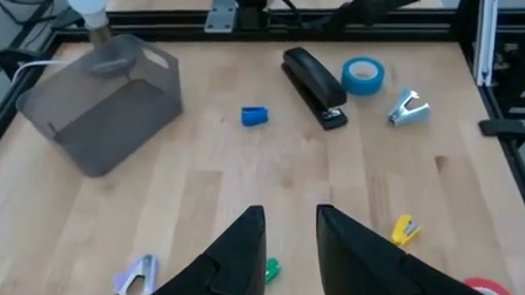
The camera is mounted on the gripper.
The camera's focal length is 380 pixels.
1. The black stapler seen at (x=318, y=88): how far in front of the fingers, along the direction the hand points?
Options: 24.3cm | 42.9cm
42.9cm
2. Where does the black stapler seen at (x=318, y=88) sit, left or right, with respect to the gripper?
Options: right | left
right
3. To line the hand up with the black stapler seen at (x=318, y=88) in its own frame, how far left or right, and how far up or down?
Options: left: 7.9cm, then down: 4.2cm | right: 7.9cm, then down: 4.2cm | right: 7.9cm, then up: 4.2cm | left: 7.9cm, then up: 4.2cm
right: 7.9cm, then down: 4.2cm
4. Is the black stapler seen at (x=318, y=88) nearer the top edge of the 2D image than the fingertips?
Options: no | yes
yes
